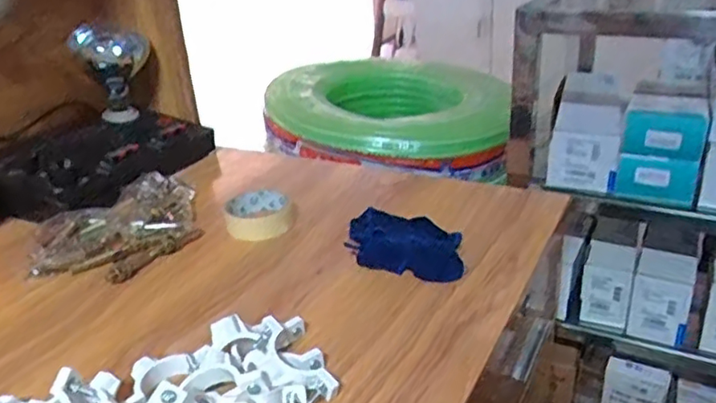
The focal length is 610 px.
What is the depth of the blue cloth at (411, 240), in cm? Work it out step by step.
Opposite edges: (344, 243), (464, 269)
Actual size ≈ 13.8 cm
Apparent size = √((464 − 344)² + (269 − 243)²) = 123 px
Distance = focal length × actual size ÷ apparent size = 610 × 13.8 ÷ 123 = 68.4 cm
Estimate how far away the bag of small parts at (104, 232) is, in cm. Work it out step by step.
Opposite edges: (29, 272), (195, 195)
Actual size ≈ 22.8 cm
Apparent size = √((195 − 29)² + (272 − 195)²) = 183 px
Distance = focal length × actual size ÷ apparent size = 610 × 22.8 ÷ 183 = 76.0 cm
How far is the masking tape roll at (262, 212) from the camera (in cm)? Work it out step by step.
Opposite edges: (224, 215), (292, 215)
Actual size ≈ 8.6 cm
Apparent size = 292 − 224 = 68 px
Distance = focal length × actual size ÷ apparent size = 610 × 8.6 ÷ 68 = 77.1 cm
